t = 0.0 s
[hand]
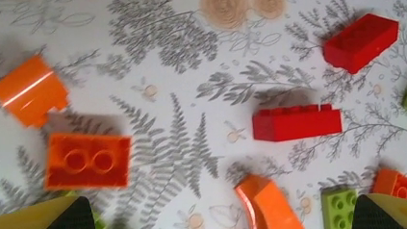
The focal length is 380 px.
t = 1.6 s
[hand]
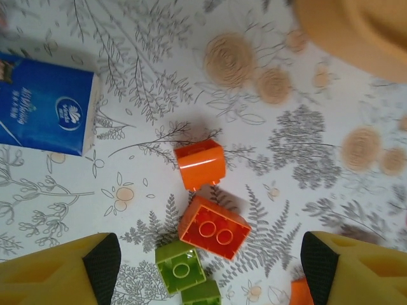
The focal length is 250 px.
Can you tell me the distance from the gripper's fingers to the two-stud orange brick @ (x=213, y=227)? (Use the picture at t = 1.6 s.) The distance separating the two-stud orange brick @ (x=213, y=227) from the fingertips is 3.8 inches.
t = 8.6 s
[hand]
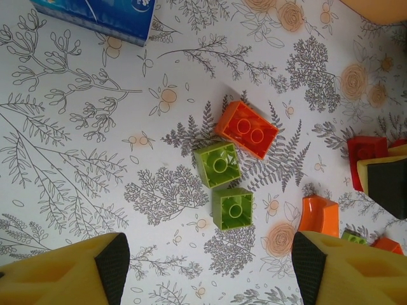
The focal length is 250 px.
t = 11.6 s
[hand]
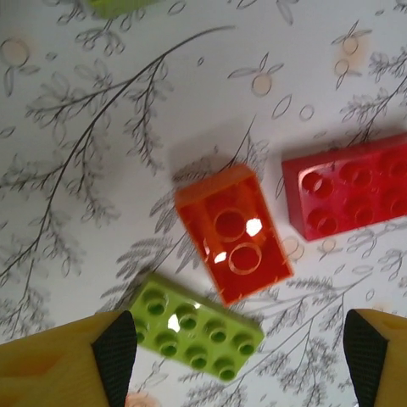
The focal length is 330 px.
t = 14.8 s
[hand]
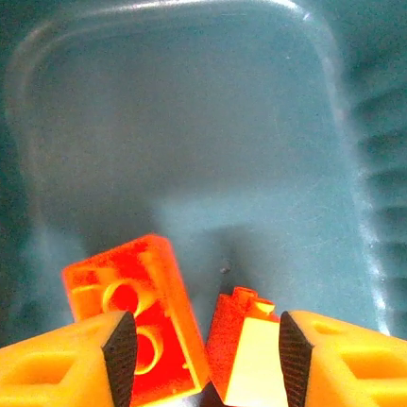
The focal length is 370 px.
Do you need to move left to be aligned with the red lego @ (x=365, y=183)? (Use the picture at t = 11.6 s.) nope
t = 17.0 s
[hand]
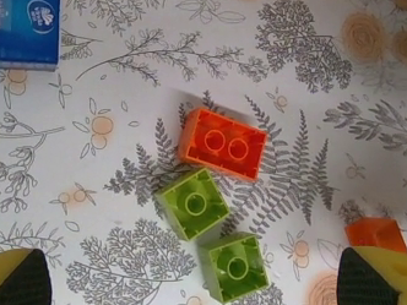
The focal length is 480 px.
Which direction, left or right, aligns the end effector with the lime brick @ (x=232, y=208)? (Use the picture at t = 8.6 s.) To bring the tool in line with the lime brick @ (x=232, y=208), nudge it right.
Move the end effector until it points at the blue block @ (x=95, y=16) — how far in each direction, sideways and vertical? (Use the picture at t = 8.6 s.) To face the blue block @ (x=95, y=16) head-on, the hand should translate 2.9 inches left and 3.2 inches up.
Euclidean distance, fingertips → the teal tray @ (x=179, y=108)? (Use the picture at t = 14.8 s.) From the end effector fingertips to the teal tray @ (x=179, y=108) it is 3.4 inches.
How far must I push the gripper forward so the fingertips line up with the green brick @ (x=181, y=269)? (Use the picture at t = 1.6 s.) The green brick @ (x=181, y=269) lies ahead of the gripper tips, along the gripper axis, by 2.5 inches.
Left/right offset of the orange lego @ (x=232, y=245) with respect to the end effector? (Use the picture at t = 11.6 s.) Compared with the fingertips, the orange lego @ (x=232, y=245) sits off to the side by 0.1 inches left.
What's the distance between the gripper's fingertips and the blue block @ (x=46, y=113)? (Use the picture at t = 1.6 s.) The gap from the gripper tips to the blue block @ (x=46, y=113) is around 4.8 inches.
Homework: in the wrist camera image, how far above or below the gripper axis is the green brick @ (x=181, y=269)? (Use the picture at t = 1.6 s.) In the gripper frame, the vertical correction needed to align with the green brick @ (x=181, y=269) is 3.7 inches down.
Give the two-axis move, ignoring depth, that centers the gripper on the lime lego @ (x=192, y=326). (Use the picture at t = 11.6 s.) In the wrist camera view, aligning the jaws with the lime lego @ (x=192, y=326) takes a move of 0.8 inches left and 1.6 inches down.
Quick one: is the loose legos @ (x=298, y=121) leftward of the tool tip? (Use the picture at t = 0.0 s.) nope
